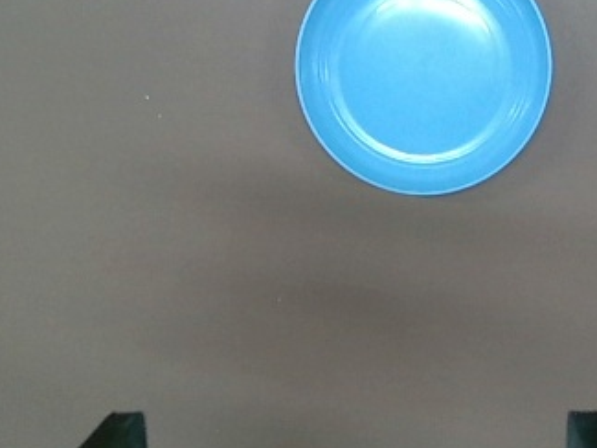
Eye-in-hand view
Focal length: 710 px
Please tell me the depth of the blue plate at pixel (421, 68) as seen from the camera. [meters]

0.547 meters.

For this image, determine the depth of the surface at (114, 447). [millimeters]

145 millimeters.

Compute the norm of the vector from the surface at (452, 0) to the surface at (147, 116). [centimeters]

26.9 centimeters.

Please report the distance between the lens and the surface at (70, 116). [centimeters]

62.5 centimeters.

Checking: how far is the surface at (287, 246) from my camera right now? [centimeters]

61.7 centimeters.

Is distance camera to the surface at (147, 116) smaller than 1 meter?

Yes.

